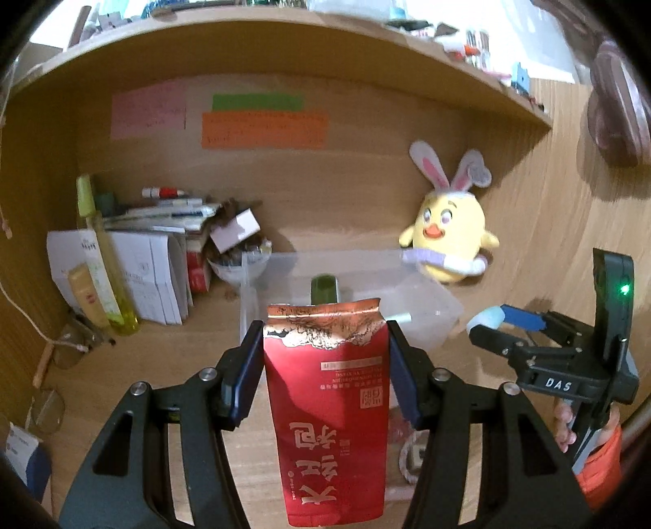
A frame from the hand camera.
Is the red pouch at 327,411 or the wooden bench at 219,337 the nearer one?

red pouch

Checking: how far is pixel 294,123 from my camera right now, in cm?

36.1

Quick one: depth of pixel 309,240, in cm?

47.8

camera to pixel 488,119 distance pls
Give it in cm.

36.7

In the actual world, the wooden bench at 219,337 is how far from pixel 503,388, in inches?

12.2

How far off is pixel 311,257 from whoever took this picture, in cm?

35.6

